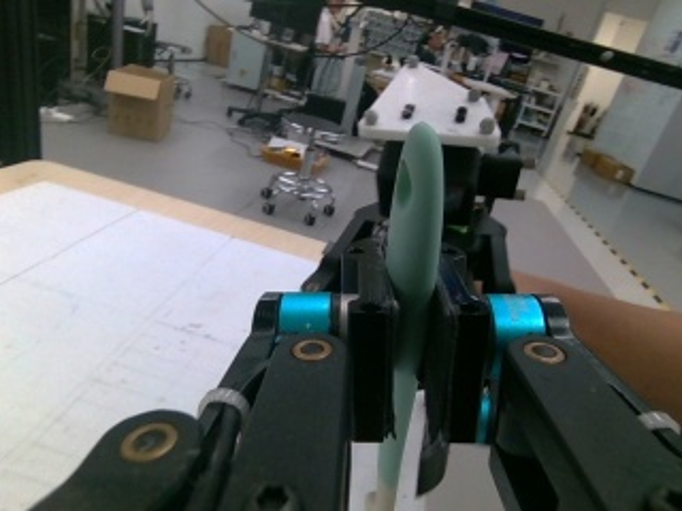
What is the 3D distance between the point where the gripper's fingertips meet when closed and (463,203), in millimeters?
89

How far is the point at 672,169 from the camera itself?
4.657 meters

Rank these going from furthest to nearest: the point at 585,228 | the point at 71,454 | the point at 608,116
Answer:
the point at 608,116, the point at 585,228, the point at 71,454

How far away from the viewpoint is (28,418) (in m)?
0.293

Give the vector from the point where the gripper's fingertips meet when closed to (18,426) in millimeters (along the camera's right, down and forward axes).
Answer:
(-210, 98, 173)

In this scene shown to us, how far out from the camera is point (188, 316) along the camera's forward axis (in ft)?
1.380

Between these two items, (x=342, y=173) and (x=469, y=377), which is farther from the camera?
(x=342, y=173)

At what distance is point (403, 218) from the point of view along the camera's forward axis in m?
0.091

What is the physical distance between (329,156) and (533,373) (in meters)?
3.414

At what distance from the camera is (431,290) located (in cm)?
9.1

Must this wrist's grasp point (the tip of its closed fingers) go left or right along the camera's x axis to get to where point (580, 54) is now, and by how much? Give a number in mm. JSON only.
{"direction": "right", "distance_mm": 486}

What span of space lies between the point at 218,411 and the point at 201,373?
0.321 m

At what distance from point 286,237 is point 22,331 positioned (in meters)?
0.335

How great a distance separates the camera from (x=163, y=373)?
1.154 ft

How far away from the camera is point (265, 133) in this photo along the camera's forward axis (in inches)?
143.56

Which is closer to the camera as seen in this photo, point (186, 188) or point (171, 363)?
point (171, 363)

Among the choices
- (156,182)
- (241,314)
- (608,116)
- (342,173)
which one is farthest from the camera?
(608,116)

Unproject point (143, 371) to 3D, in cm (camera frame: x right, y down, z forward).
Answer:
(-14.7, 8.7, 35.0)

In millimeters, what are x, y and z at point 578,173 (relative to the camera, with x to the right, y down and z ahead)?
(2728, -941, 5207)

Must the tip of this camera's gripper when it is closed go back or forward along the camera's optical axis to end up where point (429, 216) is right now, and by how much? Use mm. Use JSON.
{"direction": "back", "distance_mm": 24}

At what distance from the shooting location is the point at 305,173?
2376 mm

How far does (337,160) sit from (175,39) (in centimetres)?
215.4

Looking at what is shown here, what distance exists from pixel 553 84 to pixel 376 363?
5939 mm

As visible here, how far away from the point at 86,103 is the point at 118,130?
2.041ft

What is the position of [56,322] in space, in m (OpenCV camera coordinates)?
(-0.227, 0.054, 0.375)

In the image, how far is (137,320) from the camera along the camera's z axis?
39.9 cm
